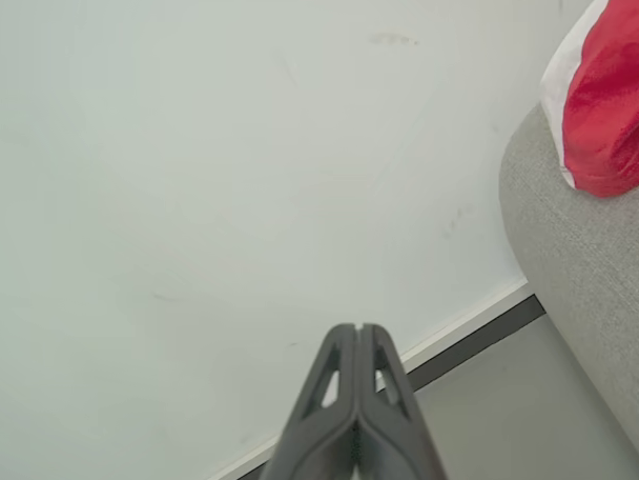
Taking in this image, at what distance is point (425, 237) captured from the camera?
66.5cm

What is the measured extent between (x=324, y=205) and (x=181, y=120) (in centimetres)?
18.5

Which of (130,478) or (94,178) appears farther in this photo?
(130,478)

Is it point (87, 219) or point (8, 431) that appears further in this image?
point (8, 431)

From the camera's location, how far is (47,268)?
67.8cm

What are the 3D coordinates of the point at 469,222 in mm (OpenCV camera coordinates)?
(191, -23, 658)

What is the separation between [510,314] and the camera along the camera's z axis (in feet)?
2.346

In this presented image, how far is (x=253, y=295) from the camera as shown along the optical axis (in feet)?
2.291

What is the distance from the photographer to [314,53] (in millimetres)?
576

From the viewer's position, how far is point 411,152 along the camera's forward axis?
62.0cm

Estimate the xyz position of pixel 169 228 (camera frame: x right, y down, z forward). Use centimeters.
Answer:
(-18.4, -1.2, 65.8)

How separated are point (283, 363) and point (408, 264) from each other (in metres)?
0.236

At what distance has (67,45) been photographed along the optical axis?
0.572 m

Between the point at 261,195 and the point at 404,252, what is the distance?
0.195 m

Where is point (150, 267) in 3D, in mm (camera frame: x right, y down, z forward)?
(-215, 37, 679)

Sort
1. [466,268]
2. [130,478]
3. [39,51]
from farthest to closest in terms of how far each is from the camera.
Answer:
[130,478], [466,268], [39,51]

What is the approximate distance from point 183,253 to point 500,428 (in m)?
0.442

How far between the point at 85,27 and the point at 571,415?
25.03 inches

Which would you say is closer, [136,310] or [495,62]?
[495,62]

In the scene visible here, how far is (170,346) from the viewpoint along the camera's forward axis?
730 millimetres

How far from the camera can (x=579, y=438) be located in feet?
1.584

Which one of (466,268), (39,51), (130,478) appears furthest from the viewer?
(130,478)

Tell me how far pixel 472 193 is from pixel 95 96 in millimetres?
439
